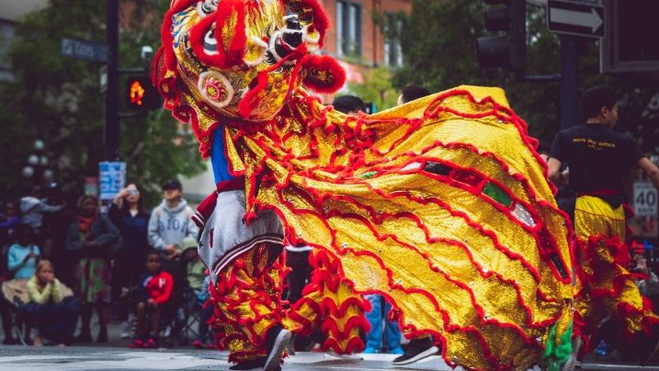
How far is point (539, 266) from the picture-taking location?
734 centimetres

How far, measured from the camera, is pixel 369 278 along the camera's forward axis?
24.1 ft

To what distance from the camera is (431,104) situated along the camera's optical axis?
304 inches

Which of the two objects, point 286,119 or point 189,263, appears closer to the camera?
point 286,119

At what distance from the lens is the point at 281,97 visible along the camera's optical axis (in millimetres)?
8053

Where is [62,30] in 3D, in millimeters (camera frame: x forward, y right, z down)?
(34468, -6480, -3752)

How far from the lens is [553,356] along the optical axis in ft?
23.9

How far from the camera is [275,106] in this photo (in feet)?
26.4

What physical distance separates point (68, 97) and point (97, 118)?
58.5 inches

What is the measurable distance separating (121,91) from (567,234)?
27136mm

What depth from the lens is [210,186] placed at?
151 feet

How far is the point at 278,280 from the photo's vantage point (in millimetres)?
8183

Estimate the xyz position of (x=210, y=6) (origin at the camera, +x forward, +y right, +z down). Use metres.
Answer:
(8.04, -0.68, -1.01)

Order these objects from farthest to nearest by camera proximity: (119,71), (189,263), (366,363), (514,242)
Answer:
(119,71) → (189,263) → (366,363) → (514,242)

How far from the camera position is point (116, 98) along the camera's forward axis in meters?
20.3

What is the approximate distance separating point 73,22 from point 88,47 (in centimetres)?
1507

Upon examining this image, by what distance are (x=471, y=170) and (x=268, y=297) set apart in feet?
4.72

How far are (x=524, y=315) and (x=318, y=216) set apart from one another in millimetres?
1238

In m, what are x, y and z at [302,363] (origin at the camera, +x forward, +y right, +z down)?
(9.71, -0.18, 1.21)

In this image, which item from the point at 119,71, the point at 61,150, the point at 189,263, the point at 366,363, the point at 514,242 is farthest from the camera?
the point at 61,150

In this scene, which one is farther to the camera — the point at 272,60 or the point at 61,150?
the point at 61,150

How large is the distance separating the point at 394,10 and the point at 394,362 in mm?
46012

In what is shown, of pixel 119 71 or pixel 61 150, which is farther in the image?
pixel 61 150
